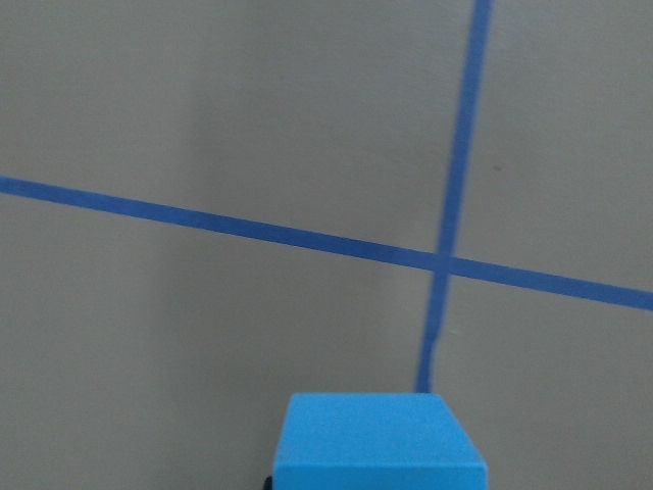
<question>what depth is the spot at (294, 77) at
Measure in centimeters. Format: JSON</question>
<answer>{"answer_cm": 26.5}</answer>
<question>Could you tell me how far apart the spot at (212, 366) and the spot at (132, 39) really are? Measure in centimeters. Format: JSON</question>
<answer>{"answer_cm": 19.8}</answer>
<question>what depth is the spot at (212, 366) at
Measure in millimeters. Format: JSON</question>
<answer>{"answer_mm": 288}</answer>
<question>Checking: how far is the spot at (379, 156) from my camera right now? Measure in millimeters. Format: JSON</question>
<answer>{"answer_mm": 266}</answer>
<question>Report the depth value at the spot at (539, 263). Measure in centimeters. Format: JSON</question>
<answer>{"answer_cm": 26.7}</answer>
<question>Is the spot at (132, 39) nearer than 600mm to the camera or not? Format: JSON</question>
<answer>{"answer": true}</answer>
